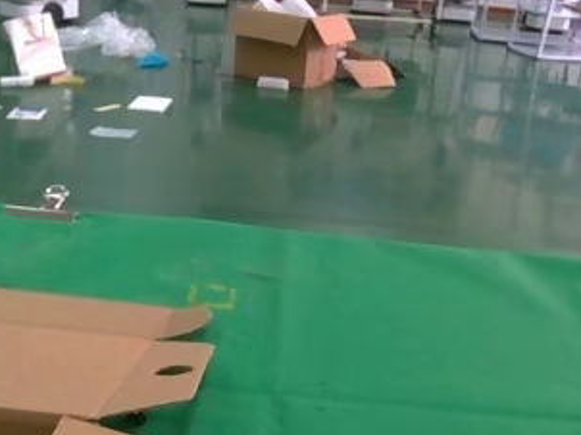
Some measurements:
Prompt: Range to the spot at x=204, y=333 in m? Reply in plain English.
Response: Relative to the camera, the spot at x=204, y=333 sits at a depth of 0.57 metres.

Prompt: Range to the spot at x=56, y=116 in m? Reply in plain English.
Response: Relative to the camera, the spot at x=56, y=116 sits at a depth of 3.37 metres.

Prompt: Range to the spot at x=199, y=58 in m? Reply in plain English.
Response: Relative to the camera, the spot at x=199, y=58 sits at a depth of 4.45 metres.

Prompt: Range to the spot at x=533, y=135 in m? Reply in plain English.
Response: Relative to the camera, the spot at x=533, y=135 sits at a depth of 3.68 metres.

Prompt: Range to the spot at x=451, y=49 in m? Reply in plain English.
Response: Relative to the camera, the spot at x=451, y=49 sits at a depth of 5.15 metres.

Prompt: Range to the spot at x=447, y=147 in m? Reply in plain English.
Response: Relative to the camera, the spot at x=447, y=147 sits at a depth of 3.43 metres.

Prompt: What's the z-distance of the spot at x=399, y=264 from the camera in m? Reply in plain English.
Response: Along the camera's viewing axis, the spot at x=399, y=264 is 0.71 metres out.

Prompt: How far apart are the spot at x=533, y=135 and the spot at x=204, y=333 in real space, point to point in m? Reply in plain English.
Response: Measured point to point, the spot at x=533, y=135 and the spot at x=204, y=333 are 3.38 metres apart.

